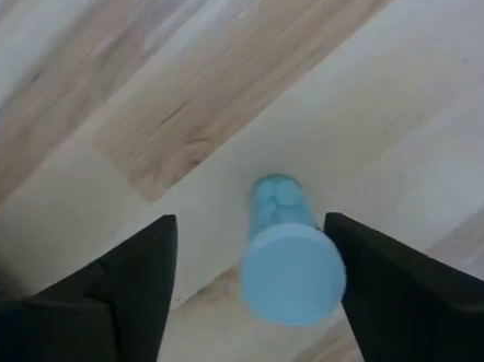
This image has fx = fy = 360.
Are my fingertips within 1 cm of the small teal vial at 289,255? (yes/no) No
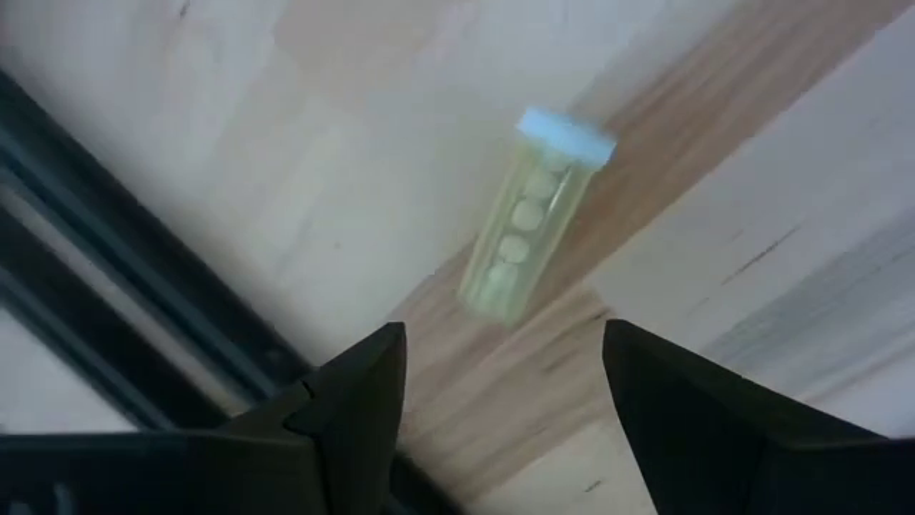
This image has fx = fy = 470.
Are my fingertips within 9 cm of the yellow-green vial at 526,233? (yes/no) Yes
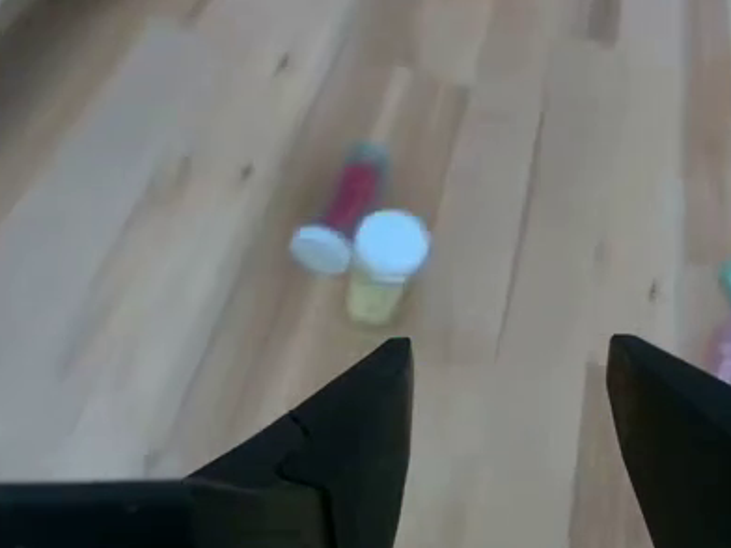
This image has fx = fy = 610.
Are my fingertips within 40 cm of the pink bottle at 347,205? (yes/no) Yes
